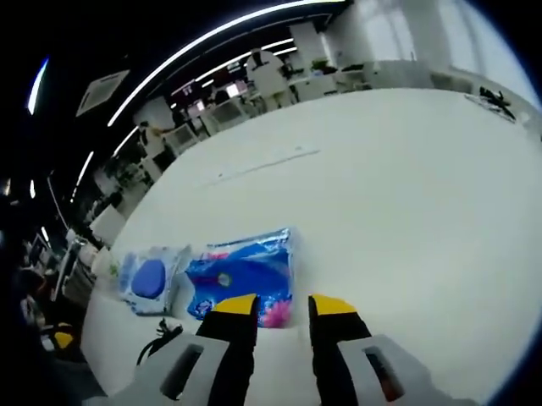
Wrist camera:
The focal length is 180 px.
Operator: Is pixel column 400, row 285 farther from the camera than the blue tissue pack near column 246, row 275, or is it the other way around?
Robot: The blue tissue pack near column 246, row 275
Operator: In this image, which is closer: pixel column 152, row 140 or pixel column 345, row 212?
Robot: Pixel column 345, row 212
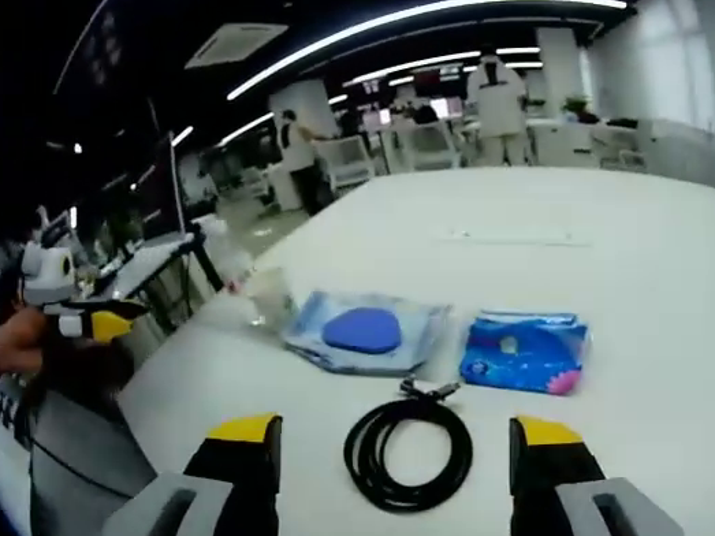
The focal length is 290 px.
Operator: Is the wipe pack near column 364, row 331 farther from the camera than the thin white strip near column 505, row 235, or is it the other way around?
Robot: The thin white strip
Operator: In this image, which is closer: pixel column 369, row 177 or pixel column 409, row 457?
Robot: Pixel column 409, row 457
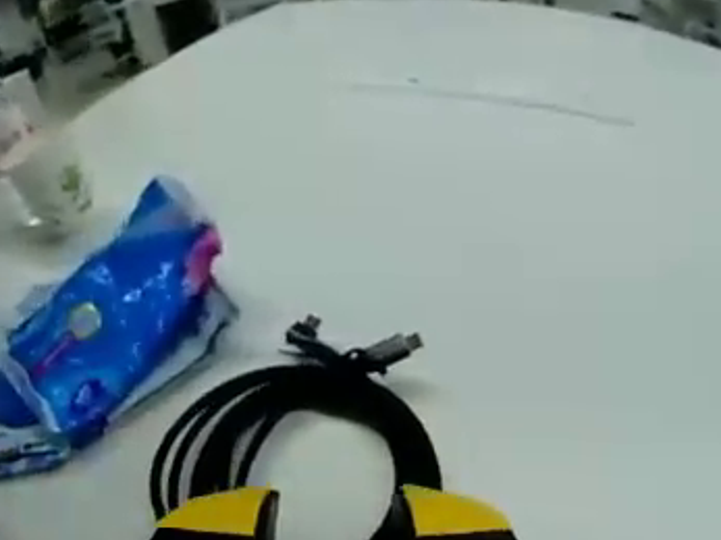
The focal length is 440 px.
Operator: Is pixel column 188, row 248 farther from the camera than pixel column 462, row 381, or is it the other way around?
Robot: Pixel column 188, row 248
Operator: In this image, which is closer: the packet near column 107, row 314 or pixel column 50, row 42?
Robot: The packet near column 107, row 314
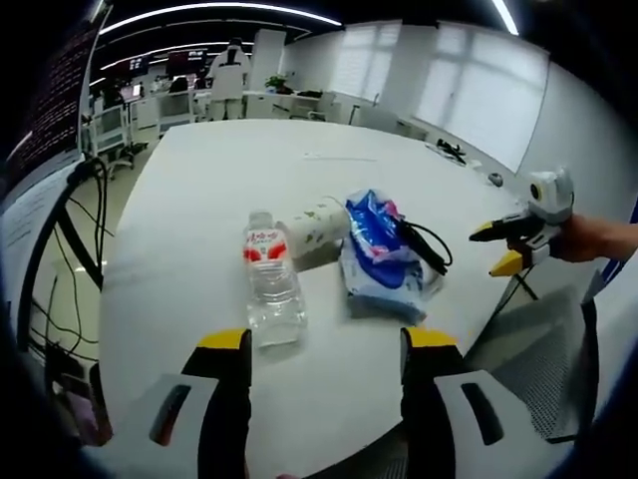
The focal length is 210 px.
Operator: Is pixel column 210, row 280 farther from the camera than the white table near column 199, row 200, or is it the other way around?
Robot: The white table near column 199, row 200
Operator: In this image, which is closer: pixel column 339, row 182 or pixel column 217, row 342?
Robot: Pixel column 217, row 342
